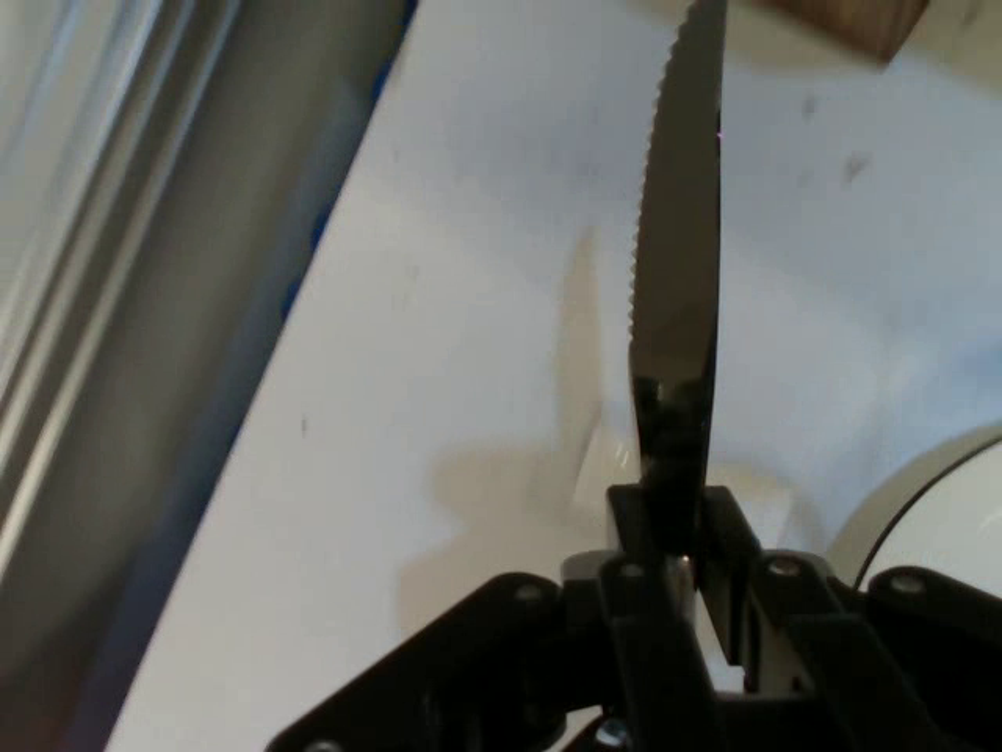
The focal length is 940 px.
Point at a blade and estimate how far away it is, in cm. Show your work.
Location: (674, 345)
Opposite edges: (638, 236), (718, 241)
Apparent span = sqrt((718 - 638)^2 + (241 - 236)^2) = 80 px
Real span ≈ 1.4 cm
Distance = focal length * real span / apparent span = 940 * 1.4 / 80 = 16.4 cm
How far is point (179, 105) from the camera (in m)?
0.361
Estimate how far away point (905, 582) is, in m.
0.136
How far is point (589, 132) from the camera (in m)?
0.364
